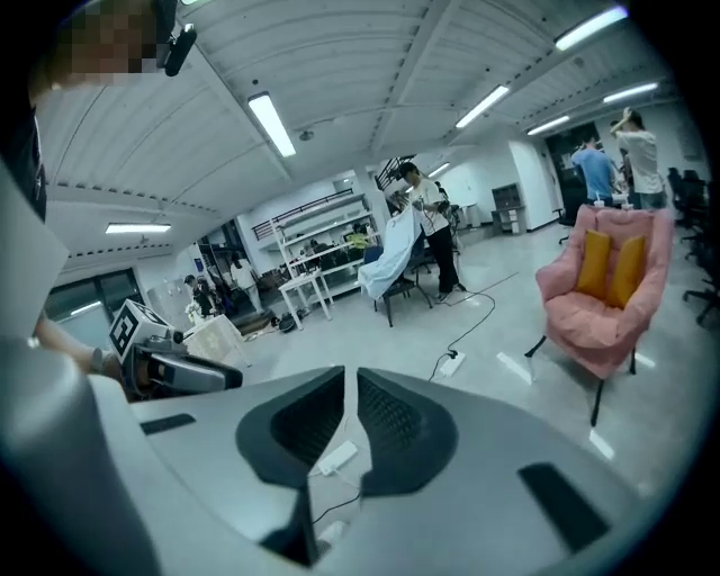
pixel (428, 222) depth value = 1.77 m
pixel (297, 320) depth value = 2.65 m
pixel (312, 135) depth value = 1.75 m
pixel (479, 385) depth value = 0.78 m
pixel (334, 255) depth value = 3.26 m
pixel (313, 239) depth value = 3.29 m
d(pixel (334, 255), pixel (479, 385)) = 2.95 m
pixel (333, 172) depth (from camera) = 3.10 m
